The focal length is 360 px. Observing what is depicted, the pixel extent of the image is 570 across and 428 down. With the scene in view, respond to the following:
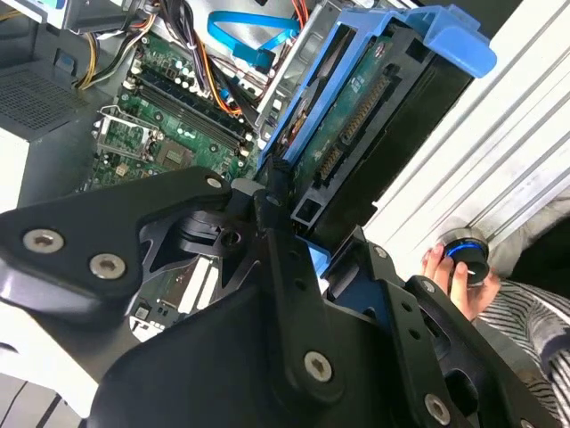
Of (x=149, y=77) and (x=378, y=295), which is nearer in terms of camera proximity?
(x=378, y=295)

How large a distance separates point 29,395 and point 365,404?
1653 mm

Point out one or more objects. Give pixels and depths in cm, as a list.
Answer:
- disk [356,116]: 11.1 cm

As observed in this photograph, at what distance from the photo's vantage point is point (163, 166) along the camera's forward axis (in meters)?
0.459

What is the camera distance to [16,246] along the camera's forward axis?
6.1cm

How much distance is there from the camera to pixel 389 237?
516 mm

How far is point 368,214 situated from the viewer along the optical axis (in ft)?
0.416

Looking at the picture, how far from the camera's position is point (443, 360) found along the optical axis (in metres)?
0.103

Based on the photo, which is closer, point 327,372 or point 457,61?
point 327,372

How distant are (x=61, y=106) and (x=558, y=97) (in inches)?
21.38

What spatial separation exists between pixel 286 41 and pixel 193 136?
0.173 meters

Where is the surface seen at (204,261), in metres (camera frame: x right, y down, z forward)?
(-0.119, 0.074, 0.533)

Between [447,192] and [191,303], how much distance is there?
369 millimetres

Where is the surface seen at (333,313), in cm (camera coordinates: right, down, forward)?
(1.2, 2.5, 8.7)

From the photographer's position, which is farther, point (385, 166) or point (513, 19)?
point (513, 19)

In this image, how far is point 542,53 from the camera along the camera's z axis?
0.375 m

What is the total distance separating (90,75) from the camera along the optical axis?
1.268ft

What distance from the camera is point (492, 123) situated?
418 millimetres
